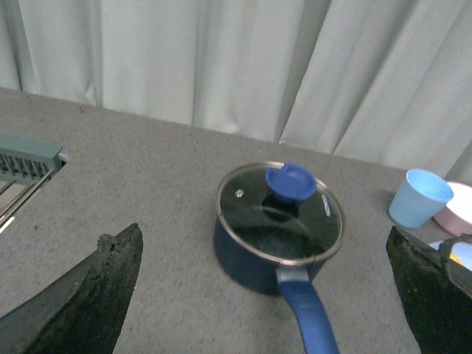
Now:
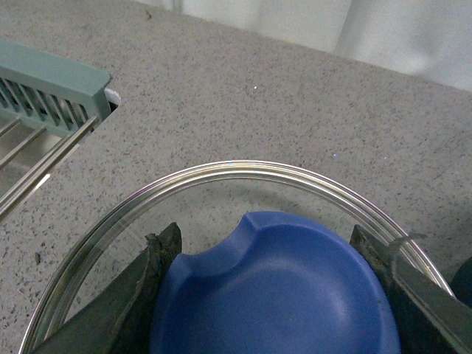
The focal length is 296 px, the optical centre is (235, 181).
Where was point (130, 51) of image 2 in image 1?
[72, 132]
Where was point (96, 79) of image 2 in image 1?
[53, 148]
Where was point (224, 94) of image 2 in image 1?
[126, 151]
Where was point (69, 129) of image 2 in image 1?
[33, 179]
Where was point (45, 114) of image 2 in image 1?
[17, 172]
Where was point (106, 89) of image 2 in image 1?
[59, 154]
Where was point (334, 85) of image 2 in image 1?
[188, 142]
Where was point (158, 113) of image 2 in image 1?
[90, 164]
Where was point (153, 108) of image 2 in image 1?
[87, 161]
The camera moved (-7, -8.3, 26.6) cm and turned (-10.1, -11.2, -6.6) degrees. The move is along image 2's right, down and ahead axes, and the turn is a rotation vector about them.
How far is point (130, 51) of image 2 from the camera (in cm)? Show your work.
In image 1: (72, 132)
Lens distortion: small
Without the rotation = (72, 132) rotated by (10.1, 11.2, 6.6) degrees = (144, 68)
Shift in y = 68 - 51 = 17 px
Pixels from centre = 68 - 181 = -113 px
Depth = (focal length × move down - pixels from centre × move ahead) / shift = (296 × (-8.3) - (-113) × 26.6) / 17 = (-2456.8 - (-3005.8)) / 17 = 549 / 17 = 32.3 cm
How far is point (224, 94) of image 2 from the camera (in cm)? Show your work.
In image 1: (126, 151)
Lens distortion: small
Without the rotation = (126, 151) rotated by (10.1, 11.2, 6.6) degrees = (192, 91)
Shift in x = 192 - 224 = -32 px
Pixels from centre = 192 - 235 = -43 px
Depth = (focal length × move right - pixels from centre × move ahead) / shift = (296 × (-7) - (-43) × 26.6) / (-32) = (-2072 - (-1143.8)) / (-32) = -928.2 / (-32) = 29.0 cm
